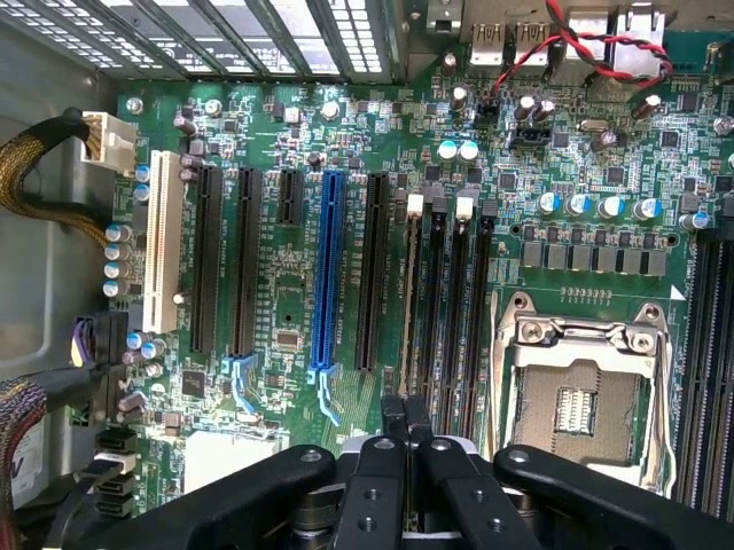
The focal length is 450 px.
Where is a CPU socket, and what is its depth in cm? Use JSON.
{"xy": [579, 401], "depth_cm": 19.9}
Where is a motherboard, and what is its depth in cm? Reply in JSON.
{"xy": [270, 269], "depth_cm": 21.9}
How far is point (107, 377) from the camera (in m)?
0.215
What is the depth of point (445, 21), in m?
0.178
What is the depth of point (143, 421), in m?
0.230
